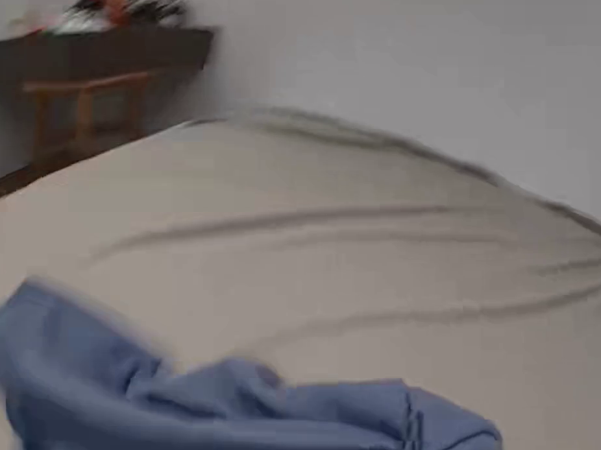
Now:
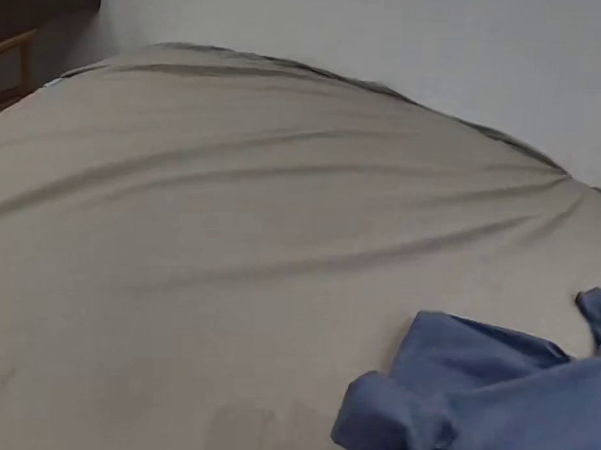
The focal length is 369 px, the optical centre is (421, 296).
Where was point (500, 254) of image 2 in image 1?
[598, 313]
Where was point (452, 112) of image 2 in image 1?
[530, 191]
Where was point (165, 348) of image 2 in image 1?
[401, 369]
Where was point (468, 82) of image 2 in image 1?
[545, 165]
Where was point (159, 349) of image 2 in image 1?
[397, 369]
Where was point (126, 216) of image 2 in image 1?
[323, 263]
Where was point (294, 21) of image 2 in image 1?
[394, 102]
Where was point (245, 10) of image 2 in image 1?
[349, 87]
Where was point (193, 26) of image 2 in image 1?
[297, 95]
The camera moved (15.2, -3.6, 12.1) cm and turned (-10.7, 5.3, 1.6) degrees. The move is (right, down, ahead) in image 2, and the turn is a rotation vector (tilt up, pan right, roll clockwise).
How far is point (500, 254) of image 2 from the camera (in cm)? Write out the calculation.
In image 1: (598, 313)
Lens distortion: too large to triangulate
Depth ≈ 53.3 cm
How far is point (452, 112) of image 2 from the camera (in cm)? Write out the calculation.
In image 1: (530, 191)
Lens distortion: too large to triangulate
Depth ≈ 97.0 cm
